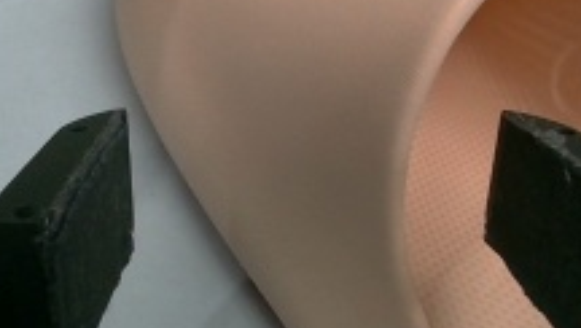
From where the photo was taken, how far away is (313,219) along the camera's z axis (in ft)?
0.339

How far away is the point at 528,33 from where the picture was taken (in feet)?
0.465

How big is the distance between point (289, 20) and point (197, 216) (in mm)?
62

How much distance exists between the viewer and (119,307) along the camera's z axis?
0.130 meters

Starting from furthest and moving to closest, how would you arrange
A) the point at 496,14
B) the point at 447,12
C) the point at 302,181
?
the point at 496,14 > the point at 302,181 > the point at 447,12

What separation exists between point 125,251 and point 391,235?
4.1 cm

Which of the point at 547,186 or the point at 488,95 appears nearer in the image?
the point at 547,186

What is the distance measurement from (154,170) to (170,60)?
1.40 inches

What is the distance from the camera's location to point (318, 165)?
0.325 feet

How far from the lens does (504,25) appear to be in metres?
0.145

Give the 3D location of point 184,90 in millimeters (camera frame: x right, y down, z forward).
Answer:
(-23, -16, 125)

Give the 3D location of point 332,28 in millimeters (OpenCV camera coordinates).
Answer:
(7, -23, 98)

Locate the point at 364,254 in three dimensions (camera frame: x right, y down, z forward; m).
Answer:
(0.012, 0.014, 0.098)

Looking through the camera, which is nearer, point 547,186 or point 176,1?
point 547,186

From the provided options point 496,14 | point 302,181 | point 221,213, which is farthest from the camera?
point 496,14

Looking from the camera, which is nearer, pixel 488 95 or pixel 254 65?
pixel 254 65

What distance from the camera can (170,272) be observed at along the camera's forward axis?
0.451 feet

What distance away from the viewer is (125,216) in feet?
0.302

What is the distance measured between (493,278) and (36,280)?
103mm

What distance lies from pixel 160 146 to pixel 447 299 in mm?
81

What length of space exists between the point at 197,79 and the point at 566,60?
0.284 ft

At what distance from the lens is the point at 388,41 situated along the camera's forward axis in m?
0.090

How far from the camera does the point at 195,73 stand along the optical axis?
0.401ft
